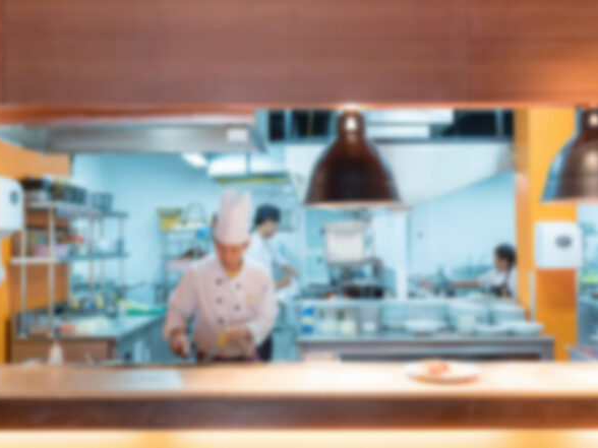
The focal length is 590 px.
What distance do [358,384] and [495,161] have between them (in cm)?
385

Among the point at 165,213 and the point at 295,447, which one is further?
the point at 165,213

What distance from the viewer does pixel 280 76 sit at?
6.67 feet

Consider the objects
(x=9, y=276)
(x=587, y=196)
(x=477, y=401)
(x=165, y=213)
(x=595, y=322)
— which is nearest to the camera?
(x=477, y=401)

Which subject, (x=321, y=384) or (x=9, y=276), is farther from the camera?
(x=9, y=276)

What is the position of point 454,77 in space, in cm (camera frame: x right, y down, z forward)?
(54, -51, 204)

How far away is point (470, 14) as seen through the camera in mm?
2023

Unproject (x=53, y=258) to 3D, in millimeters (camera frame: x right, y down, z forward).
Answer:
(-1842, 259, 4454)

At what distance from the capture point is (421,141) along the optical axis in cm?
532

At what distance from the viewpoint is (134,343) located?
4911 millimetres

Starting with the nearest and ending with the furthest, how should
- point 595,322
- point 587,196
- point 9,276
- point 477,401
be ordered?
1. point 477,401
2. point 587,196
3. point 9,276
4. point 595,322

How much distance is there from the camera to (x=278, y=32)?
79.8 inches

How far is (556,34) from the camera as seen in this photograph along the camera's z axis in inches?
79.8

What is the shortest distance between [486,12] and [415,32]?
0.84ft

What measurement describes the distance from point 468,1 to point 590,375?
1.41m

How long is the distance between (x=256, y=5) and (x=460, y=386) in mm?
1473

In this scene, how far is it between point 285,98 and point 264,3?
331 millimetres

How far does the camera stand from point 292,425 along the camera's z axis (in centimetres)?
190

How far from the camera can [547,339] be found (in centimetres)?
424

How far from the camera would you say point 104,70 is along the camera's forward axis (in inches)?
80.2

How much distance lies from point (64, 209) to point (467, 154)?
3.48 m

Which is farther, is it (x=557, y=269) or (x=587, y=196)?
(x=557, y=269)

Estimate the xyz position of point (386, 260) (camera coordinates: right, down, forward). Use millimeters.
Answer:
(808, 336, 5401)
